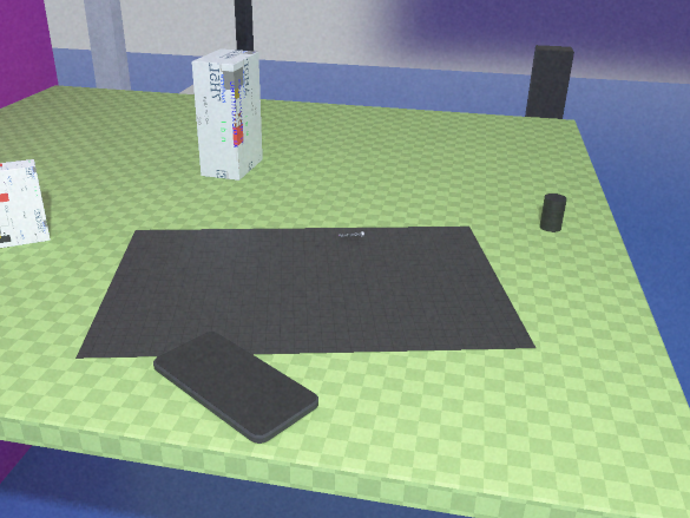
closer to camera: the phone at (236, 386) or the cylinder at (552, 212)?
the phone
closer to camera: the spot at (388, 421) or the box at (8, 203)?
the spot at (388, 421)
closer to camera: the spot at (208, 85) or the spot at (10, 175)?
the spot at (10, 175)
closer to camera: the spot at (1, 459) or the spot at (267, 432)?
the spot at (267, 432)
